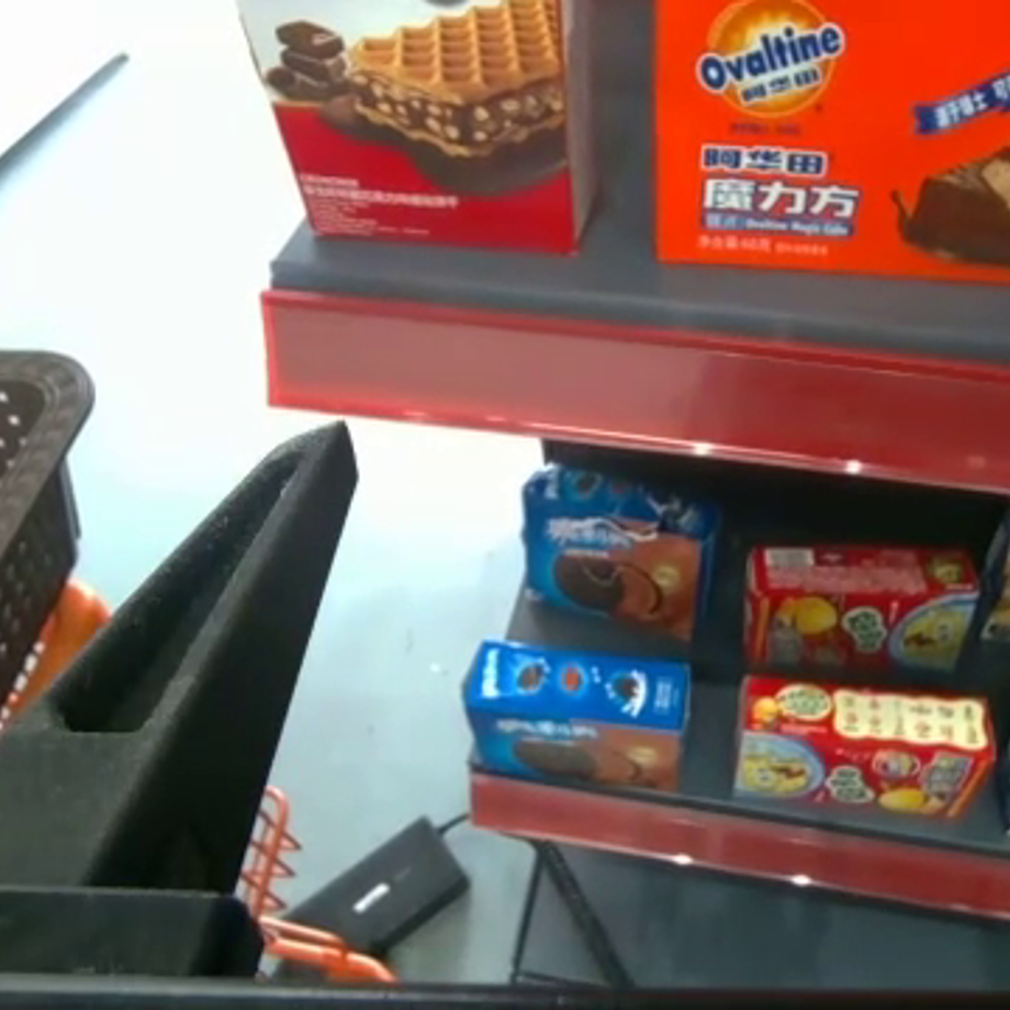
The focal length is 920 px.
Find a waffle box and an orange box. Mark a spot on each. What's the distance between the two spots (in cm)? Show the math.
Waffle box: at (425, 93), depth ≈ 28.0 cm
Orange box: at (949, 138), depth ≈ 26.6 cm
Difference in the image plane ≈ 15.7 cm
Depth difference = 28.0 - 26.6 = 1.4 cm
Total distance = sqrt(difference in the image plane^2 + depth difference^2) = sqrt(15.7^2 + 1.4^2) = 15.8 cm
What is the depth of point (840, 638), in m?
0.65
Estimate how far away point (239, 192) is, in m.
2.19
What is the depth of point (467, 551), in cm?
148.7
